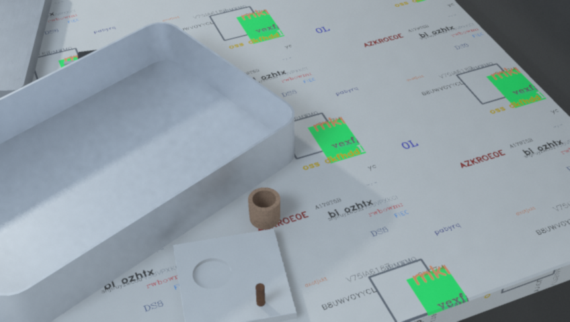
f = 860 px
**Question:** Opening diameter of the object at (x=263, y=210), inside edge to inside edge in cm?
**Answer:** 2.2 cm

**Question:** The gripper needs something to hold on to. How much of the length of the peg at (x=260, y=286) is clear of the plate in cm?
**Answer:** 2.3 cm

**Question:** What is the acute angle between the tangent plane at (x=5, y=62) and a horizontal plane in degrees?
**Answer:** 0°

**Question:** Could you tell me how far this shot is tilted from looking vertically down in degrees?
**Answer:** 46°

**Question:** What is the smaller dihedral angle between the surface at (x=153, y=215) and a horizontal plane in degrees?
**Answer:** 89°

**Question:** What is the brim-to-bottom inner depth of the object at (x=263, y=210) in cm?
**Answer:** 2.4 cm

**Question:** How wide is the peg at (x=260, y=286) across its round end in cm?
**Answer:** 0.8 cm

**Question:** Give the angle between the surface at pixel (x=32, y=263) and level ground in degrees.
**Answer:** 0°

